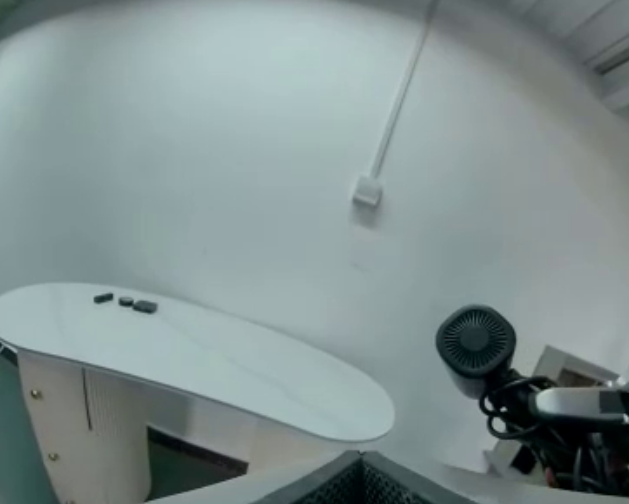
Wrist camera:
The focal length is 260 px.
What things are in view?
a table, small dark objects, a wall box with a conduit, robot parts and cables
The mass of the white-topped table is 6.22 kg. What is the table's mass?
6.22 kg
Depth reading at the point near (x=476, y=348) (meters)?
0.188 m
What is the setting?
It is an indoor room with plain white walls and a green floor.
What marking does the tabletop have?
faint marble-like veining
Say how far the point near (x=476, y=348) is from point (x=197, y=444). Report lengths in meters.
1.320 m
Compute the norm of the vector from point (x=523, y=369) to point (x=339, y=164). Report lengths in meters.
1.182 m
